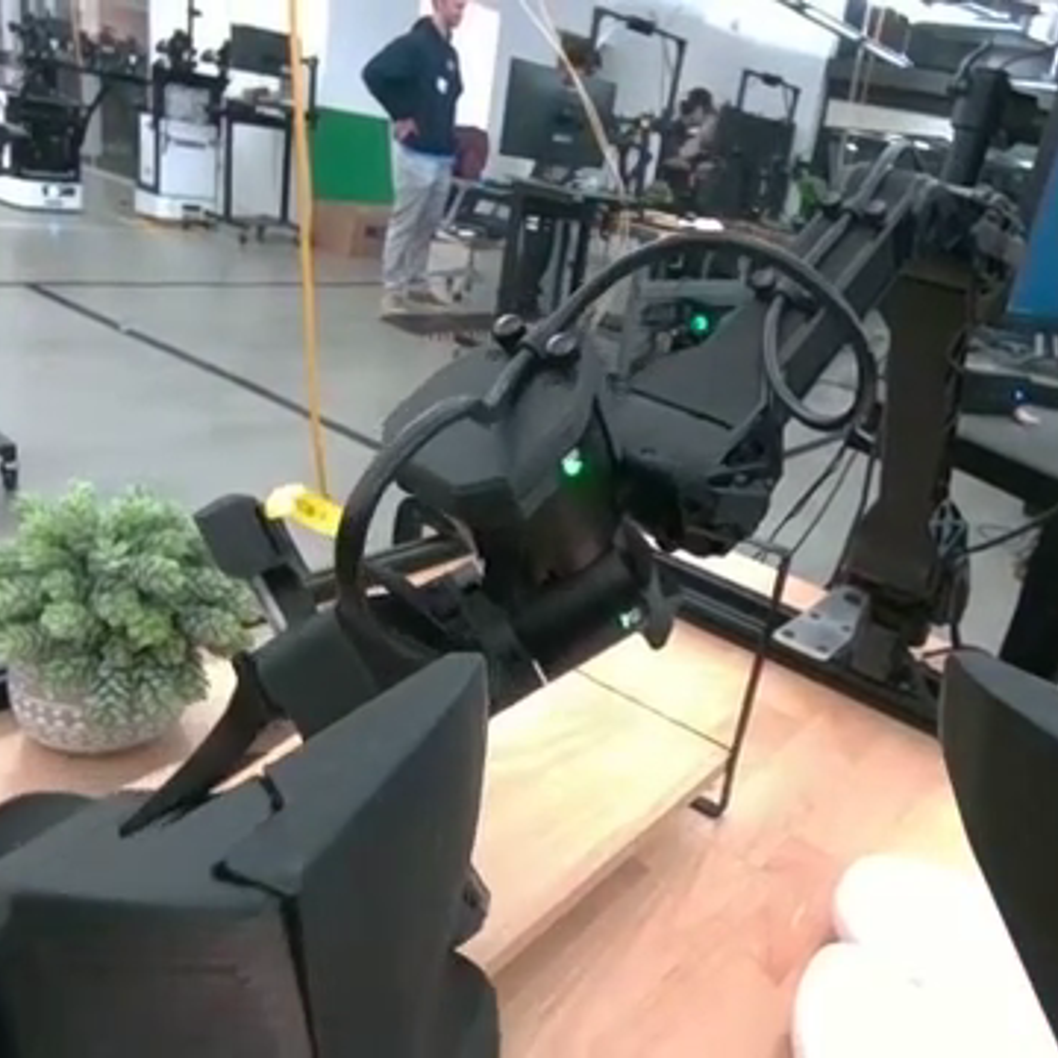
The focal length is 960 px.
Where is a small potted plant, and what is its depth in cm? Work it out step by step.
Pixel: (107, 606)
Endpoints: (18, 507), (178, 718)
Size in pixels = √((178 − 18)² + (718 − 507)²) = 265 px
Physical size ≈ 14.1 cm
Distance = focal length × physical size / size in pixels = 960 × 14.1 / 265 = 51.1 cm
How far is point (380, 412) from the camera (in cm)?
380.8
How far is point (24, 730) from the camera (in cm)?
52.0
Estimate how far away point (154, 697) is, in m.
0.498
